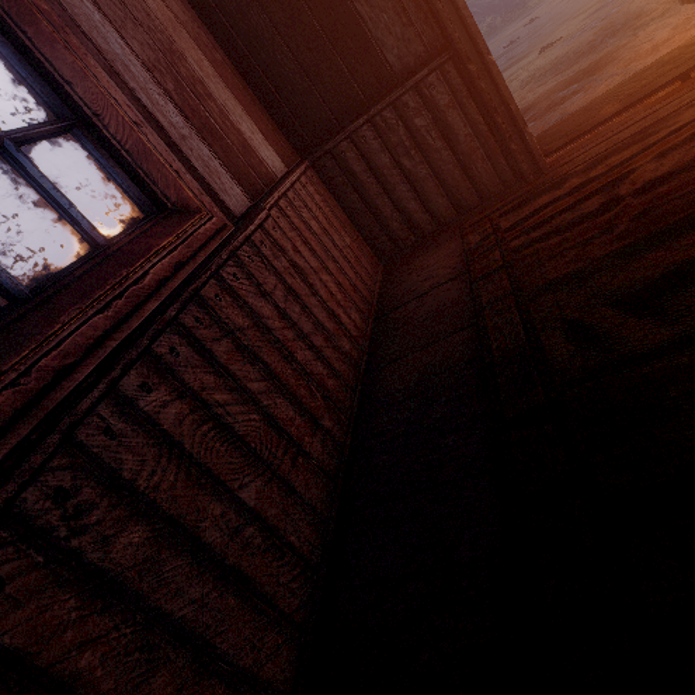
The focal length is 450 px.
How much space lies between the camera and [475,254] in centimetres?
225

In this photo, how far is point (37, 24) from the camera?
1222 mm

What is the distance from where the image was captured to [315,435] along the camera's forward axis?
1.57 m

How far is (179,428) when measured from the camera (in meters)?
1.11

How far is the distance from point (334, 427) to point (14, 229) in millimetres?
32902

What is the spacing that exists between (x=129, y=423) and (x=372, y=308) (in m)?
1.69

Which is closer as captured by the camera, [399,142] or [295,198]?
[295,198]

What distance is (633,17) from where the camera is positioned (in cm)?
746

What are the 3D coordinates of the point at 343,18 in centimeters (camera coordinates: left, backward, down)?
(2, -226, -172)

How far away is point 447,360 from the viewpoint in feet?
5.75

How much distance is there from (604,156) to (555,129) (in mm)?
779

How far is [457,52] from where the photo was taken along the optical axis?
222cm

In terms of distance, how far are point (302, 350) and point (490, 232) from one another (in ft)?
4.11

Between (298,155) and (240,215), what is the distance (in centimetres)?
106

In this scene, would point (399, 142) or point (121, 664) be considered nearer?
point (121, 664)

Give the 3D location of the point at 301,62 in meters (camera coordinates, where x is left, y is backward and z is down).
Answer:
(0.26, -2.40, -1.58)

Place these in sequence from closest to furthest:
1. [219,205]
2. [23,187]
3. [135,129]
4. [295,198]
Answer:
[135,129] < [219,205] < [295,198] < [23,187]

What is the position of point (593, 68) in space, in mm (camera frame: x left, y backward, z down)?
(-3861, -6969, -4413)

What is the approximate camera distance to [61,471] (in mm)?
849

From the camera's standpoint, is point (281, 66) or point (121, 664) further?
point (281, 66)

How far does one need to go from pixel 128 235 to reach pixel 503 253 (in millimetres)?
1571

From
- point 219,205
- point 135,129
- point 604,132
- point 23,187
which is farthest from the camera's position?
point 23,187

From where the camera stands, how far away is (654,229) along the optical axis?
5.02ft
